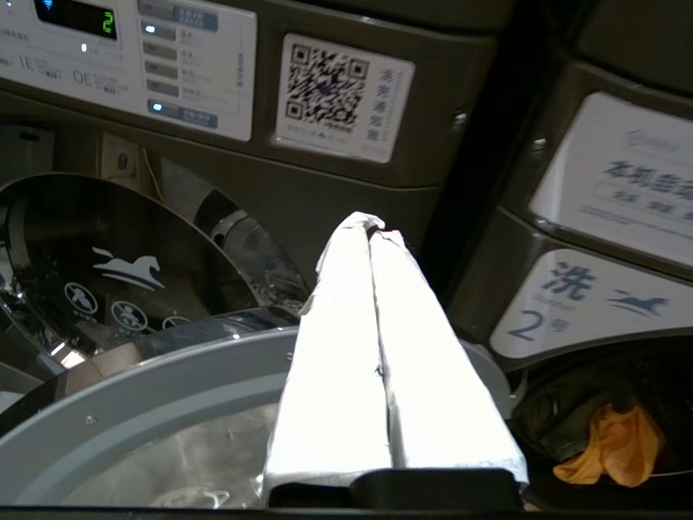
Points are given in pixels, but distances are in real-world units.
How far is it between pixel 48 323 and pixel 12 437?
1.455ft

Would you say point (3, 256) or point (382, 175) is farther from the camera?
point (3, 256)

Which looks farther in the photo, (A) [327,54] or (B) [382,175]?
(B) [382,175]

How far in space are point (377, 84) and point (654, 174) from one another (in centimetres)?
22.6

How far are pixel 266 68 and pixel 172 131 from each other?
111mm

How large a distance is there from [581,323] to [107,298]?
0.57 metres

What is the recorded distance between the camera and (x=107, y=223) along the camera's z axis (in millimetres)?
529

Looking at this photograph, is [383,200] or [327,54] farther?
[383,200]

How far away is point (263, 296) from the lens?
1.857 feet

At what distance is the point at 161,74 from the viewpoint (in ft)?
1.28

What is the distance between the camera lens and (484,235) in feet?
1.50

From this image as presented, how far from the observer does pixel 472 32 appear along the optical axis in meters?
0.36

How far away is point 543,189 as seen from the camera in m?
0.41

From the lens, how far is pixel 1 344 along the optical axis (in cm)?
70.6

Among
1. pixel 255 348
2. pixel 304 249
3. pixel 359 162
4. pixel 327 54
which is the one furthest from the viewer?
pixel 304 249

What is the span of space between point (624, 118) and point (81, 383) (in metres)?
0.42

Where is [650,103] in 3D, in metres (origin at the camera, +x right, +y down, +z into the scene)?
(0.213, -0.110, 0.344)

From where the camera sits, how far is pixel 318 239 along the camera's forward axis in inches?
19.33

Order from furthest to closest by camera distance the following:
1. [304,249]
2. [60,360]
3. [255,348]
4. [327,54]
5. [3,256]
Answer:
[60,360]
[3,256]
[304,249]
[327,54]
[255,348]

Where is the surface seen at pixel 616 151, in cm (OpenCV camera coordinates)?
(20.5, -8.3, 37.1)

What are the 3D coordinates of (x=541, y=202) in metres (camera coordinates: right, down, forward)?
(0.165, -0.049, 0.414)

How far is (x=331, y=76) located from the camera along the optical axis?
379 millimetres

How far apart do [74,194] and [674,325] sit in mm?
633
